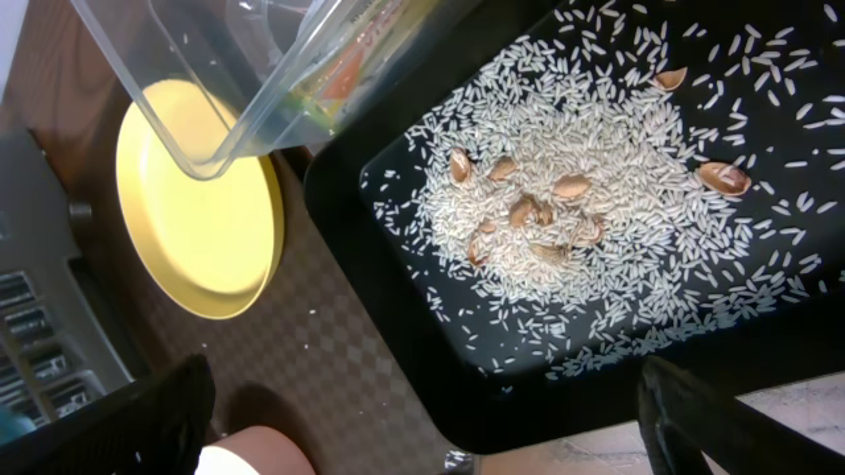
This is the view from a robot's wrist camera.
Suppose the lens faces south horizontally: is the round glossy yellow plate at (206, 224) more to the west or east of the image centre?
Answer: east
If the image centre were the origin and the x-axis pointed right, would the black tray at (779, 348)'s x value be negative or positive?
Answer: positive
